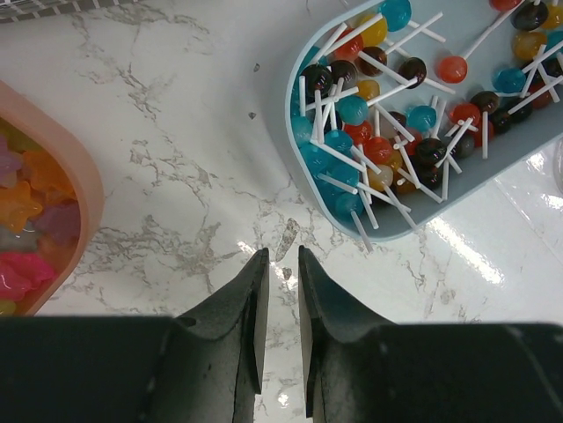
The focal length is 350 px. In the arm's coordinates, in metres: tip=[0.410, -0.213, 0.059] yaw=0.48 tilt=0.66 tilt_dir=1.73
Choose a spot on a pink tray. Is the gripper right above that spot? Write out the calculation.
Pink tray: pixel (81, 189)
Where the gripper would land: (263, 225)
Offset right in the picture ≈ -0.074 m
Offset up in the picture ≈ 0.033 m
Picture right, in the arm's axes = (cos(yaw), sin(yaw)) = (cos(0.48), sin(0.48)) = (0.887, 0.462)
Picture up, in the arm's axes = (-sin(yaw), cos(yaw)) = (-0.462, 0.887)
Move = offset right × picture right + offset up × picture up = -0.074 × (0.887, 0.462) + 0.033 × (-0.462, 0.887) = (-0.081, -0.005) m
Goal = tip + move = (0.410, -0.213) + (-0.081, -0.005) = (0.329, -0.218) m
Length of the move = √((-0.081)² + (-0.005)²) = 0.081 m
Lined up (within 0.02 m)? 0.081 ≥ 0.02, so no
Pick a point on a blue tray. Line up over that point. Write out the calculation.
Blue tray: pixel (515, 142)
Where the gripper would land: (263, 225)
Offset right in the picture ≈ 0.139 m
Offset up in the picture ≈ 0.045 m
Picture right, in the arm's axes = (cos(yaw), sin(yaw)) = (cos(0.48), sin(0.48)) = (0.887, 0.462)
Picture up, in the arm's axes = (-sin(yaw), cos(yaw)) = (-0.462, 0.887)
Move = offset right × picture right + offset up × picture up = 0.139 × (0.887, 0.462) + 0.045 × (-0.462, 0.887) = (0.103, 0.104) m
Goal = tip + move = (0.410, -0.213) + (0.103, 0.104) = (0.513, -0.109) m
Length of the move = √(0.103² + 0.104²) = 0.146 m
Lined up before the move (within 0.02 m)? 0.146 ≥ 0.02, so no
